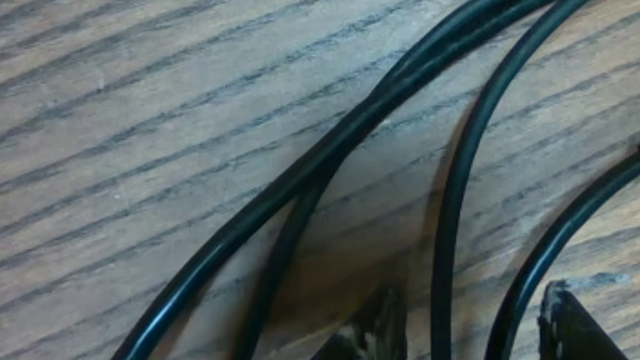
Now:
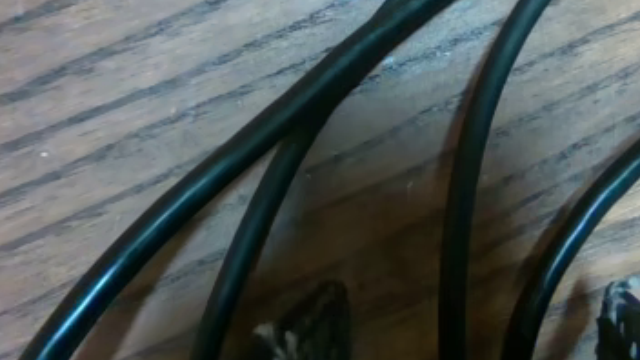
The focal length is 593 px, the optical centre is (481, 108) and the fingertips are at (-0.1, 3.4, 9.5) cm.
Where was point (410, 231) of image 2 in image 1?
[401, 255]
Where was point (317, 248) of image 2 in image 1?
[329, 269]
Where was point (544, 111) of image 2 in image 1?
[506, 161]
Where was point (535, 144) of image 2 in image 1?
[499, 187]
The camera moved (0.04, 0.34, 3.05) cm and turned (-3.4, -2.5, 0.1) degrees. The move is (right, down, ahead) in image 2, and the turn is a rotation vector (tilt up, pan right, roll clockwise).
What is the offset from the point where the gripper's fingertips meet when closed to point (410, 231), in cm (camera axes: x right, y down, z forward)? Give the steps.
Same point in image 1: (401, 255)
Lens distortion: small
Without the rotation = (401, 255) rotated by (3.4, 2.5, -0.1) degrees = (428, 218)
Disparity in x = 428 - 410 = 18 px
Pixels from centre = 428 - 481 = -53 px
Depth = (focal length · move right - pixels from centre · move ahead) / disparity = (593 · 0.04 - (-53) · 3.05) / 18 = (23.72 - (-161.65)) / 18 = 185.37 / 18 = 10.3 cm
Right of the camera = (x - centre x) · depth / focal length = (410 - 481) · 10.3 / 593 = -1.2 cm
Down from the camera = (y - centre y) · depth / focal length = (231 - 108) · 10.3 / 593 = 2.1 cm
From the fingertips = (right, down, depth) - fingertips = (-1.2, 2.1, 10.3) - (-0.1, 3.4, 9.5) = (-1.1, -1.3, 0.8) cm
Would the fingertips close on that exact spot? maybe
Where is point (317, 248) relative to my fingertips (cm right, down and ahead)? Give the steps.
Same point in image 1: (329, 269)
Lens distortion: small
Without the rotation = (329, 269) rotated by (3.4, 2.5, -0.1) degrees = (358, 231)
Disparity in x = 358 - 317 = 41 px
Pixels from centre = 358 - 481 = -123 px
Depth = (focal length · move right - pixels from centre · move ahead) / disparity = (593 · 0.04 - (-123) · 3.05) / 41 = (23.72 - (-375.15)) / 41 = 398.87 / 41 = 9.7 cm
Right of the camera = (x - centre x) · depth / focal length = (317 - 481) · 9.7 / 593 = -2.7 cm
Down from the camera = (y - centre y) · depth / focal length = (248 - 108) · 9.7 / 593 = 2.3 cm
From the fingertips = (right, down, depth) - fingertips = (-2.7, 2.3, 9.7) - (-0.1, 3.4, 9.5) = (-2.6, -1.1, 0.2) cm
Would the fingertips close on that exact spot? maybe
